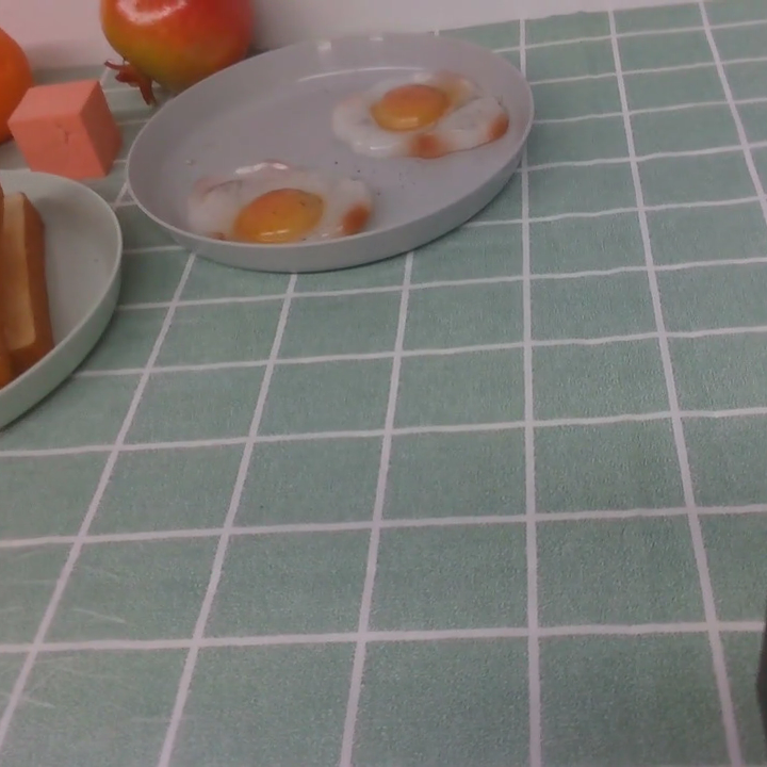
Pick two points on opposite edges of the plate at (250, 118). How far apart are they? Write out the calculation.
Physical size ~ 18.3 cm
Edge pixels: (128, 183), (530, 125)
Size in pixels = sqrt((530 - 128)**2 + (183 - 125)**2) = 406 px
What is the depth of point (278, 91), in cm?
51.0
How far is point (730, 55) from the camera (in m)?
0.484
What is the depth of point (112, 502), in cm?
32.2
